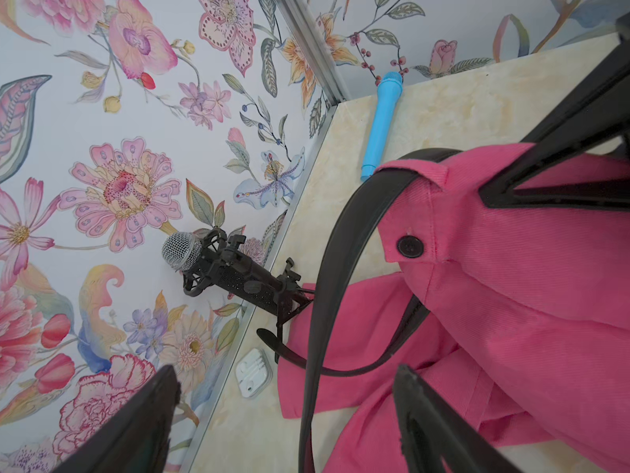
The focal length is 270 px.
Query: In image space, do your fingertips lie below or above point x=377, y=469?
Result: The fingertips appear above point x=377, y=469 in the picture.
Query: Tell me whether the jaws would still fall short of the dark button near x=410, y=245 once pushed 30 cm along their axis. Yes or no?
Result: No.
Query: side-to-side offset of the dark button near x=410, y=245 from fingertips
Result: Measured left/right from the fingertips, the dark button near x=410, y=245 sits 9.2 cm right.
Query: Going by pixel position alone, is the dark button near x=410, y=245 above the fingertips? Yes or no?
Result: Yes.
